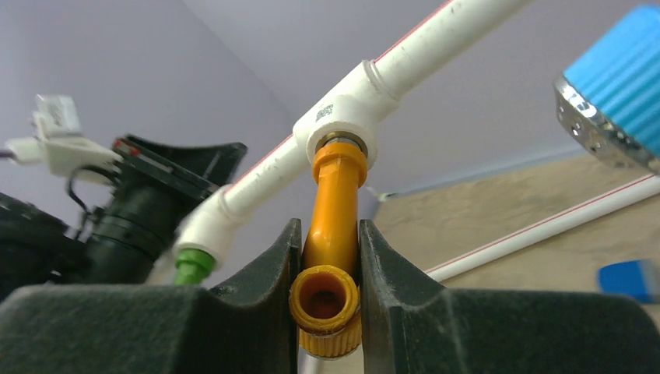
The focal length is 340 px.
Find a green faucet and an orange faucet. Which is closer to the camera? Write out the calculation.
Green faucet: at (192, 266), depth ≈ 23.4 cm
Orange faucet: at (333, 202), depth ≈ 13.4 cm
Compare the depths: 13.4 < 23.4
Answer: orange faucet
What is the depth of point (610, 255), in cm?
40.3
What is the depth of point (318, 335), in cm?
9.6
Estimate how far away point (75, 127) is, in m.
0.27
